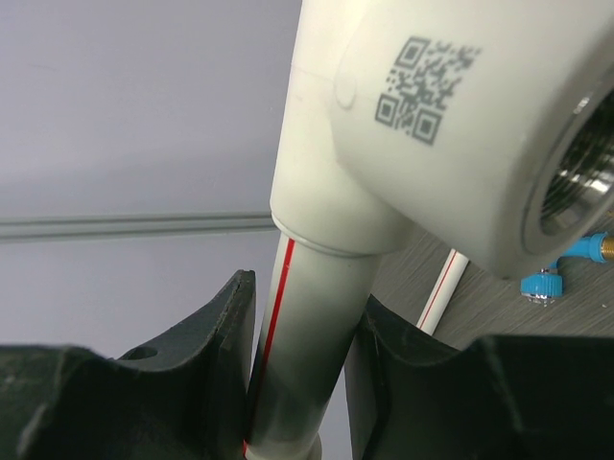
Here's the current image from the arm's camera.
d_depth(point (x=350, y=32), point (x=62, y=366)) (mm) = 28
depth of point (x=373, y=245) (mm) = 80
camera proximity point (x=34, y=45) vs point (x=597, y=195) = point (x=597, y=195)
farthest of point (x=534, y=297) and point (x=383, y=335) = point (x=534, y=297)
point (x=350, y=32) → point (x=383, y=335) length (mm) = 61
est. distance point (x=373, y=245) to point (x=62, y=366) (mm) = 59
